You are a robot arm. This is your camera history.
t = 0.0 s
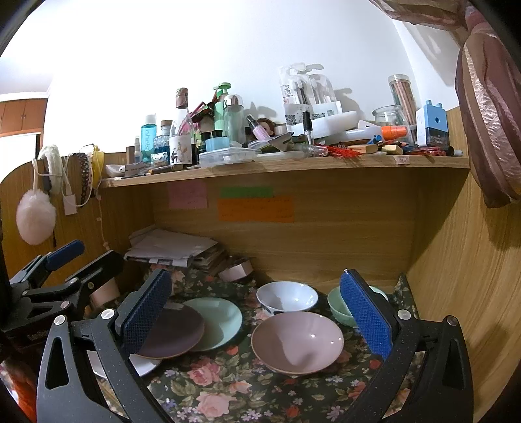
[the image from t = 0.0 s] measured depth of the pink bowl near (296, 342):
32.9 centimetres
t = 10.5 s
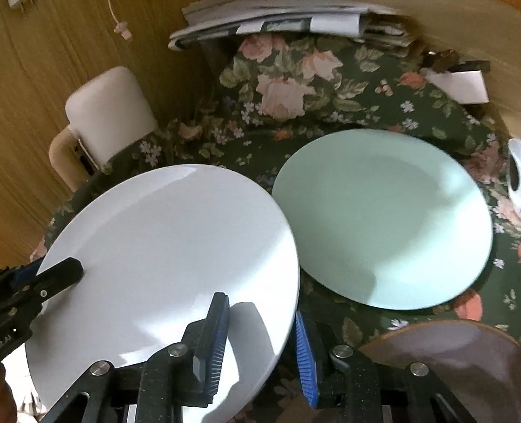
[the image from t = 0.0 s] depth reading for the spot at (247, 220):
52.7 centimetres
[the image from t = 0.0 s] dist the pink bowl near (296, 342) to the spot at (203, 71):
73.4 centimetres
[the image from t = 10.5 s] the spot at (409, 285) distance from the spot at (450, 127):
15.6 centimetres
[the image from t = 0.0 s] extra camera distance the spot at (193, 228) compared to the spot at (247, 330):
20.6 centimetres
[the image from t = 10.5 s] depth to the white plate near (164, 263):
16.3 centimetres
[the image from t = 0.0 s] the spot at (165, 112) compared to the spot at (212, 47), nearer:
the spot at (212, 47)
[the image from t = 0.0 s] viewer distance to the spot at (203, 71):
47.6 centimetres
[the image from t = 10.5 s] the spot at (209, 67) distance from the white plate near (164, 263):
29.4 centimetres
